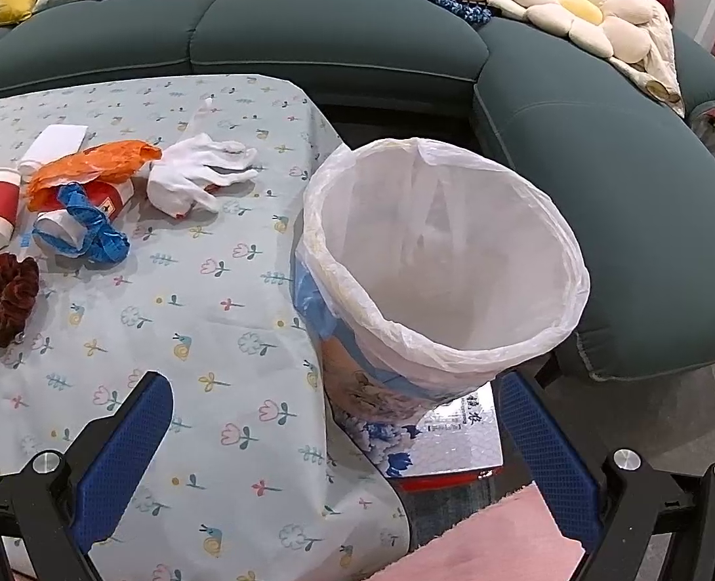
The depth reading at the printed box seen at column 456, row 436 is 50.3 cm.
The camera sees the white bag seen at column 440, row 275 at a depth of 51.1 cm.
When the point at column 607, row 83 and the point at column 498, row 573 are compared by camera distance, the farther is the point at column 607, row 83.
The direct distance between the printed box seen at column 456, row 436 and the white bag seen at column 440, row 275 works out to 21.3 cm.
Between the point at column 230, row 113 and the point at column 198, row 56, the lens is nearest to the point at column 230, row 113.
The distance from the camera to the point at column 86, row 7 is 72.3 cm.
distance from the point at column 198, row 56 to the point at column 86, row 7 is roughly 46.3 cm
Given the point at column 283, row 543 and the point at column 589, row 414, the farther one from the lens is the point at column 589, row 414.
